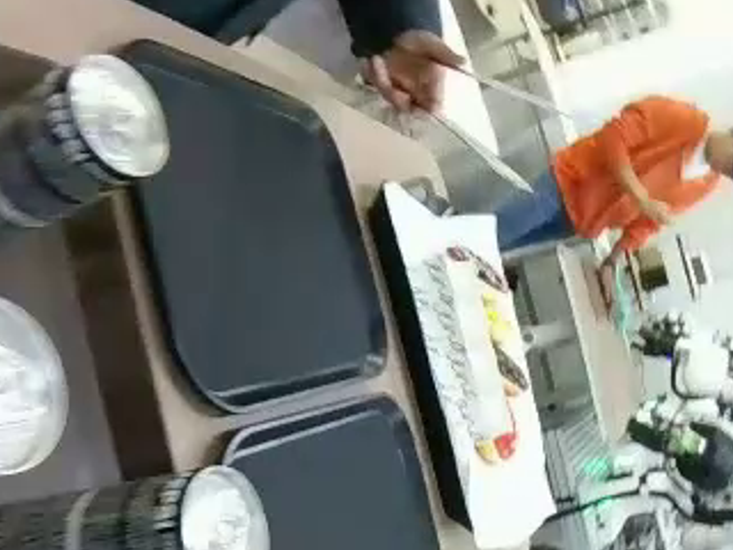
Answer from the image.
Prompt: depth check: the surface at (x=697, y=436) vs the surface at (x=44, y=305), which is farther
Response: The surface at (x=697, y=436).

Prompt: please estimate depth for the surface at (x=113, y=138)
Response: The camera is 0.30 m from the surface at (x=113, y=138).

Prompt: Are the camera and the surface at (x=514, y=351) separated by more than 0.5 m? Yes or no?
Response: Yes

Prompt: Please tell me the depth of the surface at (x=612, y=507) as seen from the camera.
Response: 2.61 m or so.

